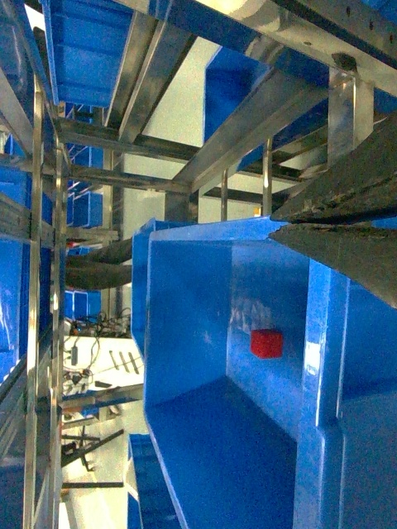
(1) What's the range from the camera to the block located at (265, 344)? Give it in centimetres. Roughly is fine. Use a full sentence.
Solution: Looking through the camera, the block located at (265, 344) is about 49 centimetres away.
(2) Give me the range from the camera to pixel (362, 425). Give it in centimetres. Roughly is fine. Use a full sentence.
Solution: As far as I can tell, pixel (362, 425) is 19 centimetres from the camera.
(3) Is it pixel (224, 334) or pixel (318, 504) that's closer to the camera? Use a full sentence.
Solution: Between pixel (224, 334) and pixel (318, 504), the lens is nearest to pixel (318, 504).
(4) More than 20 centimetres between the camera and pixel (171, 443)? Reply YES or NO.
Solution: YES
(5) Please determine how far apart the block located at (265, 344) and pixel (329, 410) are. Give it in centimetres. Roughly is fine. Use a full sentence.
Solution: The distance of the block located at (265, 344) from pixel (329, 410) is about 32 centimetres.
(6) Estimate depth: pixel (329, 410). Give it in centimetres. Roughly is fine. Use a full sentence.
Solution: From the viewpoint of this photo, pixel (329, 410) is 18 centimetres away.
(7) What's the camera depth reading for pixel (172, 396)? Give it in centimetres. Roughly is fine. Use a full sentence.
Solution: Along the camera's viewing axis, pixel (172, 396) is 65 centimetres out.
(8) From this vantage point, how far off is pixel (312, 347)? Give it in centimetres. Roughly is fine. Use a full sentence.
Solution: The image puts pixel (312, 347) at a depth of 18 centimetres.
